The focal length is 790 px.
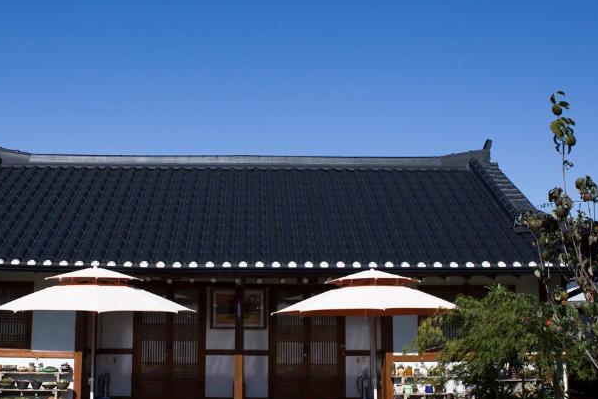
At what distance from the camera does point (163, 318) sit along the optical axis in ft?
41.1

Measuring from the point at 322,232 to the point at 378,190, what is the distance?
236 centimetres

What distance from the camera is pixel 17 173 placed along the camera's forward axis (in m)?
14.7

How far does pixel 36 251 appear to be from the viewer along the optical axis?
11524 mm

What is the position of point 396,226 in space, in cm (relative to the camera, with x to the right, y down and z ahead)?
(158, 44, 1312)

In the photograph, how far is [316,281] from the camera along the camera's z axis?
11832 millimetres

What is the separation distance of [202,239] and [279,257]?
1.35 metres

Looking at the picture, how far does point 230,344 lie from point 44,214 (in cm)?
381

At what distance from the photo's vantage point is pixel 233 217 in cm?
1312

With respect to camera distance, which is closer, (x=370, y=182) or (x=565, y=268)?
(x=565, y=268)

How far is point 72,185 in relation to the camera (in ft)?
47.1

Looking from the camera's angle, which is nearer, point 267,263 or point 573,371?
point 573,371

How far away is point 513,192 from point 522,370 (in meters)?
7.77

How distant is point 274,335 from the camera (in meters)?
12.6

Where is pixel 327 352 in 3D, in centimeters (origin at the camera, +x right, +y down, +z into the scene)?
(44, 242, 1269)

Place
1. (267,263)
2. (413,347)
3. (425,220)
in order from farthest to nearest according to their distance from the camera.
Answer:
1. (425,220)
2. (267,263)
3. (413,347)

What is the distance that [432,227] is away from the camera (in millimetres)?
13137

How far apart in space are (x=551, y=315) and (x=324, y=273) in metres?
5.49

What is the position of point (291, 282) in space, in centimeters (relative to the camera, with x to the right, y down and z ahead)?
(-12, 126, 1203)

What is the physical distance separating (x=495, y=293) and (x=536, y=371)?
2.76 ft

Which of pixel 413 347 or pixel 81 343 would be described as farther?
pixel 81 343

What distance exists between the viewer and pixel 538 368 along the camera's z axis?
260 inches

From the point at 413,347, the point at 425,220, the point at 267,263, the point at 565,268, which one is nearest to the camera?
the point at 565,268
